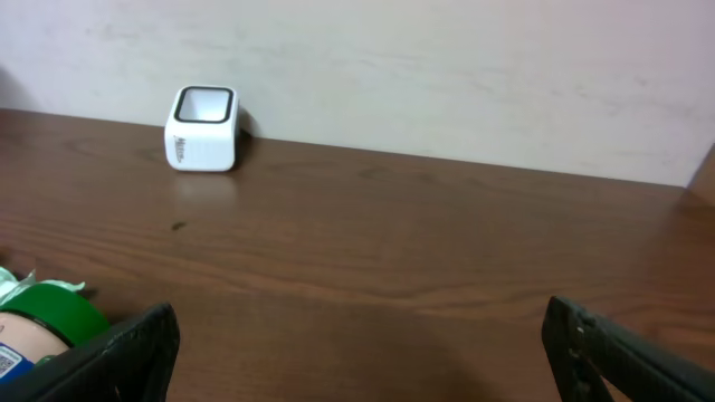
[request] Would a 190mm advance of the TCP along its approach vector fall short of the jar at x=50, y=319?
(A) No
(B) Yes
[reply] A
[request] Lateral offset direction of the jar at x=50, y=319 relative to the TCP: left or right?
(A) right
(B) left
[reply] B
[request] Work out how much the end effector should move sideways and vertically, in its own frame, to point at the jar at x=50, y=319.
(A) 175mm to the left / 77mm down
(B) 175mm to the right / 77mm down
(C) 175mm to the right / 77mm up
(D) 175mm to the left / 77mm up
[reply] A
